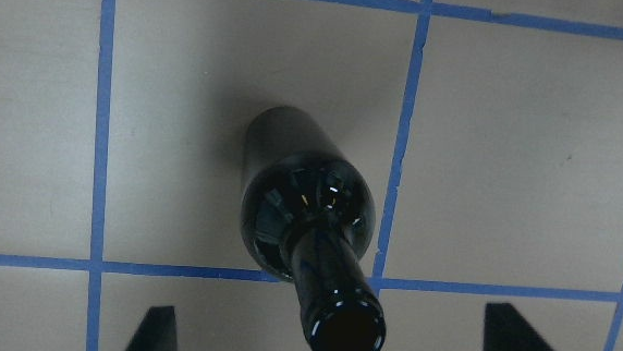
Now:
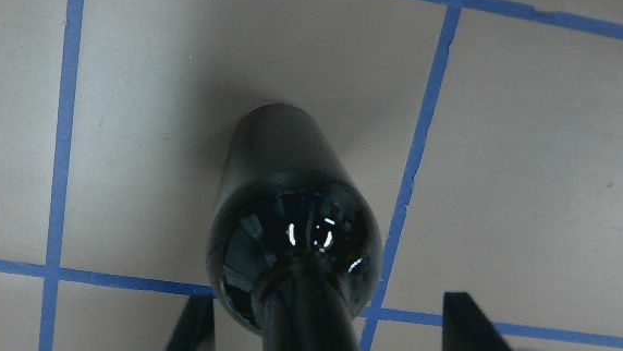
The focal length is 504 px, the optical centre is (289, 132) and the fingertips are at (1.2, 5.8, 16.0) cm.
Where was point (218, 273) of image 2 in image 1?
[251, 237]
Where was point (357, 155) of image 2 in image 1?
[352, 146]
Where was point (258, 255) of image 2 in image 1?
[281, 217]
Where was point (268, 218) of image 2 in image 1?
[285, 189]
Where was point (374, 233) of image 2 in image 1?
[368, 201]
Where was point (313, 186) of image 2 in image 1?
[318, 164]
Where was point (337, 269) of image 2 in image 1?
[342, 221]
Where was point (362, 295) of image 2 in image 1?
[363, 247]
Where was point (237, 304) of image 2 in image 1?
[269, 258]
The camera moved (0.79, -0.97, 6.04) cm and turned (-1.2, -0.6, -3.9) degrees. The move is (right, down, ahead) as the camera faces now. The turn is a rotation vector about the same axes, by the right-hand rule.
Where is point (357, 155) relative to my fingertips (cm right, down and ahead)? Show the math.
In image 1: (352, 146)
Lens distortion: small
Corrected for the turn = (352, 146) rotated by (1.2, 0.6, 3.9) degrees = (357, 140)
Shift in y = 140 - 155 = -15 px
Pixels from centre = 140 - 132 = 8 px
Depth = (focal length · move down - pixels from centre · move ahead) / shift = (504 · (-0.97) - 8 · 6.04) / (-15) = (-488.88 - 48.32) / (-15) = -537.2 / (-15) = 35.8 cm
Right of the camera = (x - centre x) · depth / focal length = (357 - 289) · 35.8 / 504 = 4.8 cm
Down from the camera = (y - centre y) · depth / focal length = (155 - 132) · 35.8 / 504 = 1.6 cm
Offset = (right, down, depth) - fingertips = (4.8, 1.6, 35.8) - (1.2, 5.8, 16.0) = (3.6, -4.2, 19.8) cm
Between the fingers? no
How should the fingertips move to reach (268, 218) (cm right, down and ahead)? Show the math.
In image 1: (285, 189)
Lens distortion: small
Corrected for the turn = (285, 189) rotated by (1.2, 0.6, 3.9) degrees = (287, 178)
Shift in y = 178 - 218 = -40 px
Pixels from centre = 178 - 132 = 46 px
Depth = (focal length · move down - pixels from centre · move ahead) / shift = (504 · (-0.97) - 46 · 6.04) / (-40) = (-488.88 - 277.84) / (-40) = -766.72 / (-40) = 19.2 cm
Right of the camera = (x - centre x) · depth / focal length = (268 - 289) · 19.2 / 504 = -0.8 cm
Down from the camera = (y - centre y) · depth / focal length = (218 - 132) · 19.2 / 504 = 3.3 cm
Offset = (right, down, depth) - fingertips = (-0.8, 3.3, 19.2) - (1.2, 5.8, 16.0) = (-2.0, -2.5, 3.2) cm
Between the fingers? no
